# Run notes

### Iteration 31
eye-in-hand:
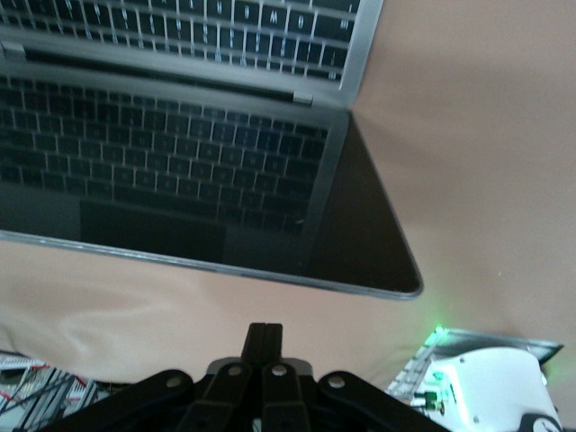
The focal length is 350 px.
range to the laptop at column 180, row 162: 19.0 cm
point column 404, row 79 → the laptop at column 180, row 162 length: 18.8 cm
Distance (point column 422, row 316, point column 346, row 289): 38.2 cm

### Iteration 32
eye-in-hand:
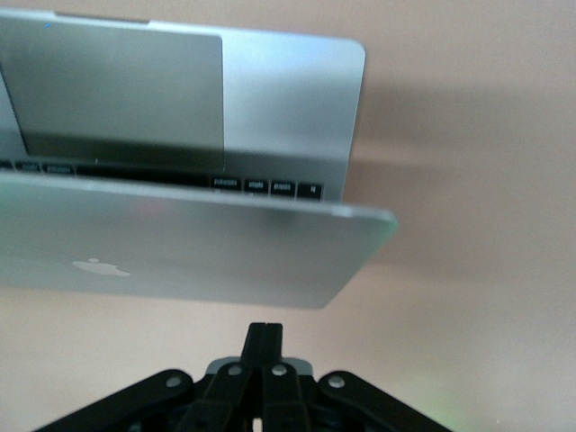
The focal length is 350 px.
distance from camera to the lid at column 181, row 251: 20.9 cm
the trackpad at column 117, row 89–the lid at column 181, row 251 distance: 10.8 cm
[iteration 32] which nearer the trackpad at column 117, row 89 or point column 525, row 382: The trackpad at column 117, row 89
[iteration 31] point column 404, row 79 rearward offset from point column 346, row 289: 13.5 cm
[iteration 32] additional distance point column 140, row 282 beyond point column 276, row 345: 13.0 cm
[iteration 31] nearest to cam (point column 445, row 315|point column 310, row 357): Point column 445, row 315
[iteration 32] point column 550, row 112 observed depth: 22.7 cm
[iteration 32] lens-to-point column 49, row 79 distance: 21.2 cm
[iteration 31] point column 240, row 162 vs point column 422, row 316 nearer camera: Point column 240, row 162
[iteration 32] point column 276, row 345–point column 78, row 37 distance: 20.5 cm
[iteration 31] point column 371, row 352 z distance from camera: 53.2 cm
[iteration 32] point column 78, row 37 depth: 20.1 cm
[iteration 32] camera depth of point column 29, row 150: 23.4 cm
